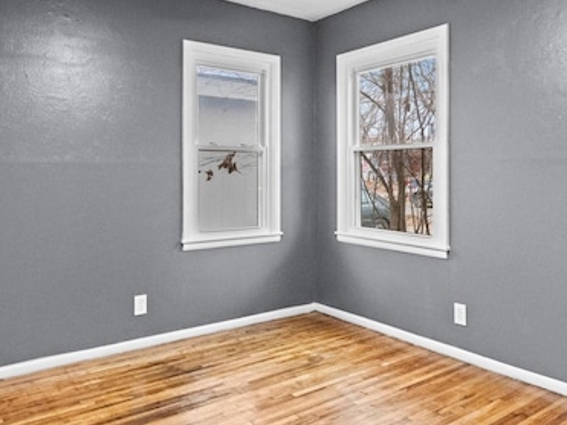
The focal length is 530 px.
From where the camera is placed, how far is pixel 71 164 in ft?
11.2

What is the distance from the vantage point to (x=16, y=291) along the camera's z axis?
327 centimetres

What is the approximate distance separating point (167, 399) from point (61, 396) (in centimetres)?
59

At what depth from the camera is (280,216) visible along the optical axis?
442 centimetres

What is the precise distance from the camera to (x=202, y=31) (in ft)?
12.7

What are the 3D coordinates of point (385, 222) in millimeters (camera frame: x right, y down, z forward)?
(806, 69, 4133)

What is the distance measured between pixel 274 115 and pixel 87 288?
193 cm

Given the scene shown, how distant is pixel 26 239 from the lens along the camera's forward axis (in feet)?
10.8

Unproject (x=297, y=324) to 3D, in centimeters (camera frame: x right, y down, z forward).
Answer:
(11, 88, 426)

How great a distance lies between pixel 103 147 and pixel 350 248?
205cm

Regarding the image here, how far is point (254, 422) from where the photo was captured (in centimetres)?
266

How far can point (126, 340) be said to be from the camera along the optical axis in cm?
370

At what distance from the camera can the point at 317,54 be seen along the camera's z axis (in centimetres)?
450

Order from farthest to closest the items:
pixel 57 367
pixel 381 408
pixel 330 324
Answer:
pixel 330 324
pixel 57 367
pixel 381 408

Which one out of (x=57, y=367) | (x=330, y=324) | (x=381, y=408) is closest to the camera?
(x=381, y=408)

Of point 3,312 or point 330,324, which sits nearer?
point 3,312

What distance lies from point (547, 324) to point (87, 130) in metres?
3.03

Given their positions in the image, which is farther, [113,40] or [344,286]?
[344,286]

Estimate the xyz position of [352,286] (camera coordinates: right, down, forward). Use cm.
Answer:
(56, 59, 431)

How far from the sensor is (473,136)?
3.30 metres

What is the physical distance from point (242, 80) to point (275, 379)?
2317 mm

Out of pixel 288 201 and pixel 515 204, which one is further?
pixel 288 201

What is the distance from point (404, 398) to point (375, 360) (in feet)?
1.88
